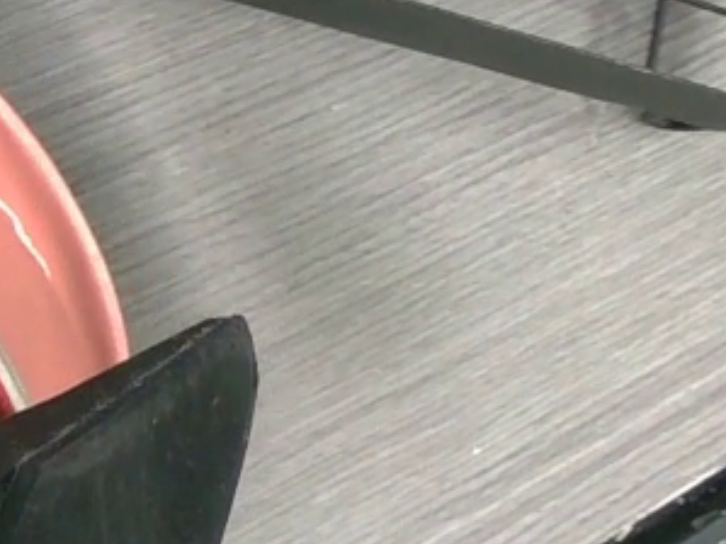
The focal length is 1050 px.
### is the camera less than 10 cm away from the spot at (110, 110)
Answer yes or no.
no

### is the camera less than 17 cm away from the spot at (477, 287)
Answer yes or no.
no

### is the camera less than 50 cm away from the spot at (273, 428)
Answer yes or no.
yes

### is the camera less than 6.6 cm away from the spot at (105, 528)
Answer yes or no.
no

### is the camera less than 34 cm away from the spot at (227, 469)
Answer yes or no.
yes

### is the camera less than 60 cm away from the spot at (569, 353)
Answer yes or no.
yes

